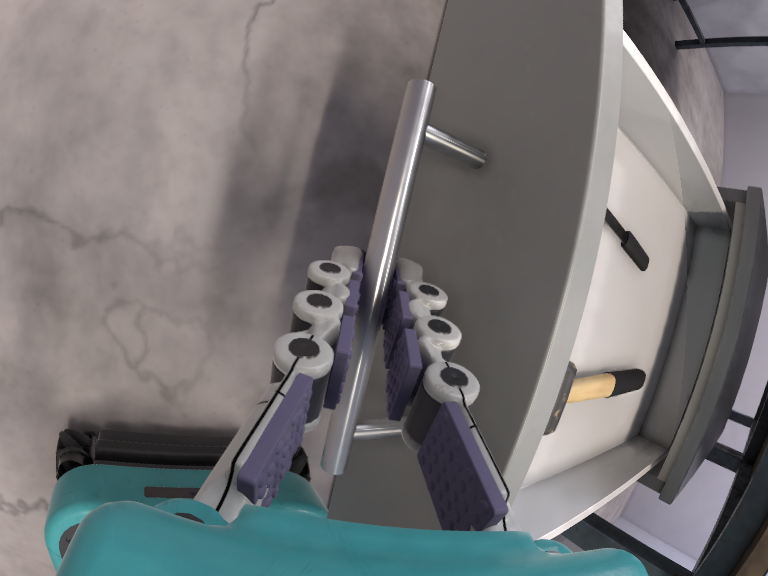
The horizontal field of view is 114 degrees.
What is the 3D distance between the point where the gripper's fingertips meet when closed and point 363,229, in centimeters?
58.0

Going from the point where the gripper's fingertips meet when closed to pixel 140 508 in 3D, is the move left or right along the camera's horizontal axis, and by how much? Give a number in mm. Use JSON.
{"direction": "left", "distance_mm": 25}

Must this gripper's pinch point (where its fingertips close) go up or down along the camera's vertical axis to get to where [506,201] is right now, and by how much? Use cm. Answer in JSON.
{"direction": "up", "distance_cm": 3.8}

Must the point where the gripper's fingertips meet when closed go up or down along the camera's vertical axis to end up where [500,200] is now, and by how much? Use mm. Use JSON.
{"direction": "up", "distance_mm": 39}

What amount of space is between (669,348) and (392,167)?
0.544 meters

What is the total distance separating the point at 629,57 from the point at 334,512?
34.7cm

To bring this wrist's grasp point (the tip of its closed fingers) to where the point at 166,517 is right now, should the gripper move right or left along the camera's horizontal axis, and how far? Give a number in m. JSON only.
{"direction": "left", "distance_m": 0.021}

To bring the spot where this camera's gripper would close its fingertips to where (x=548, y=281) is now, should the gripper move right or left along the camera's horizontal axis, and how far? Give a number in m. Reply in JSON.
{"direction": "right", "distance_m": 0.062}

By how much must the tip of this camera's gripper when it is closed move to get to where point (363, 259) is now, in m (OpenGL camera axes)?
(-0.004, 0.015, -0.002)

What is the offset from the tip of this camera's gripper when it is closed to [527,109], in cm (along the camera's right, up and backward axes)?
(6.4, 7.8, 0.8)

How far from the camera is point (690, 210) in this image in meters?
0.392

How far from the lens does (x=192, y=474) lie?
0.483 meters

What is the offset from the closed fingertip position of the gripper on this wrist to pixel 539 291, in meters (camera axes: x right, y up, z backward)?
(0.059, 0.002, 0.020)

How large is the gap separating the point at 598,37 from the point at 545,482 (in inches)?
14.23

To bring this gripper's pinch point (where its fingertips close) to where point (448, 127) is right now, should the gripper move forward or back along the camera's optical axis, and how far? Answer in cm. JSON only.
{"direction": "forward", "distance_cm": 3.5}

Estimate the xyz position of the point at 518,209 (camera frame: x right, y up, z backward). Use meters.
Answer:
(0.052, 0.030, -0.142)

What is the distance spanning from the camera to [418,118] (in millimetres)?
137

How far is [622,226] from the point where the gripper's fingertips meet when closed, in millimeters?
270

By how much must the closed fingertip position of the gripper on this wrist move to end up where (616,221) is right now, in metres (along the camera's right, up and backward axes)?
(0.197, 0.059, -0.128)

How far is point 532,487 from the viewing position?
0.309 m
